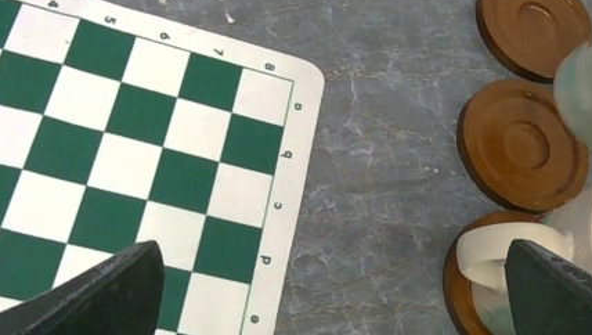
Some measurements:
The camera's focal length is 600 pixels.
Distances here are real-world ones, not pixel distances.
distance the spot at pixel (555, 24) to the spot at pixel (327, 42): 0.208m
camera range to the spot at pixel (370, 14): 0.469m
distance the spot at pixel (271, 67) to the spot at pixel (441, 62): 0.137m
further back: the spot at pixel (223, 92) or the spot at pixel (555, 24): the spot at pixel (555, 24)
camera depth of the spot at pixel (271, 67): 0.431m
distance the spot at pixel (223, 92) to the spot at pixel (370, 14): 0.138m
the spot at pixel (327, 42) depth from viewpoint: 0.451m
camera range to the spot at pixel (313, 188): 0.407m
